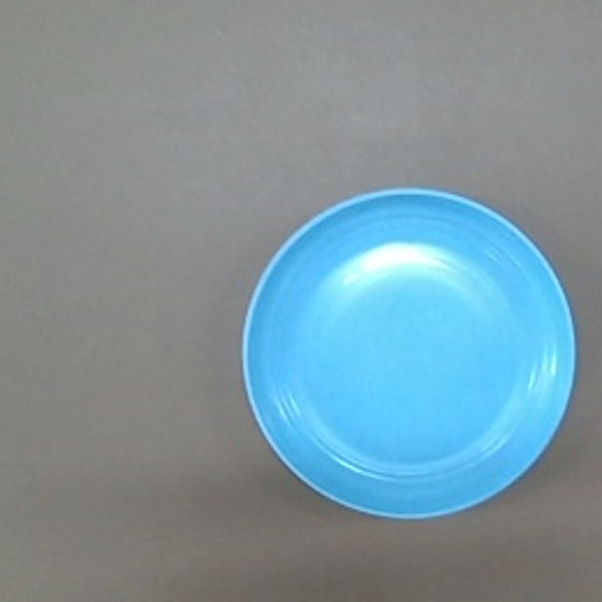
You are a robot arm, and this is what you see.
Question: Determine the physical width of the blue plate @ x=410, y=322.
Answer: 19.7cm

